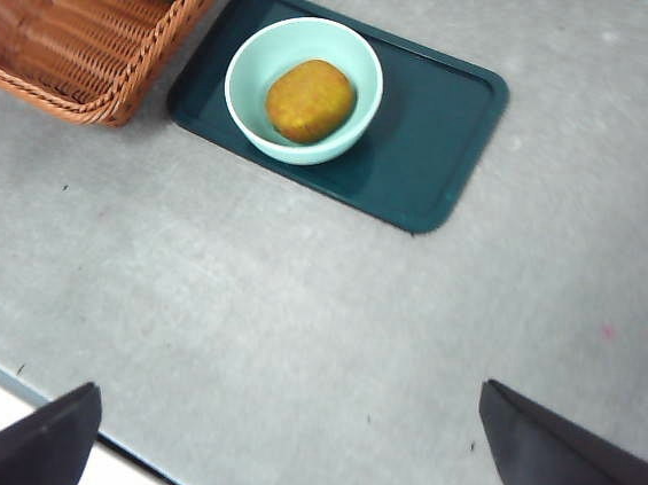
The side of the gripper that the bowl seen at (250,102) is on is the left.
To line up with the tray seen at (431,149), the gripper must shift right.
The arm's lateral step to align the jaws with the fruit is 16 millimeters right.
To point right at the bowl, the image-frame shift for the gripper is up.
The remaining forward travel before the fingers are even with the bowl is 341 millimeters.
For the fingertips to be even with the tray, the arm must advance 336 millimeters.
